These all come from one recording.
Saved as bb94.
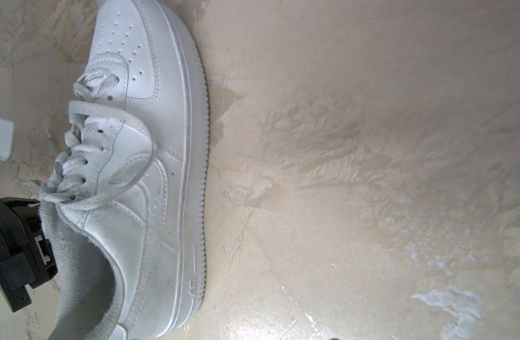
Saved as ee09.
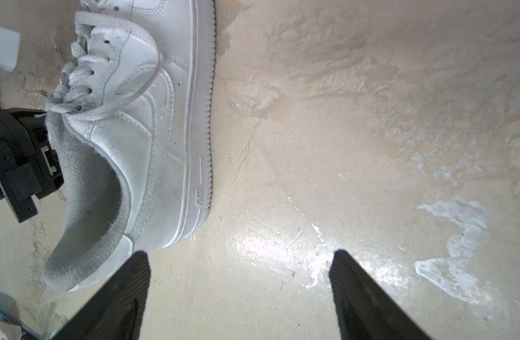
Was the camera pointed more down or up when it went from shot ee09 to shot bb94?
up

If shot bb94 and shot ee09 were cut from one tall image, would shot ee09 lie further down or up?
down

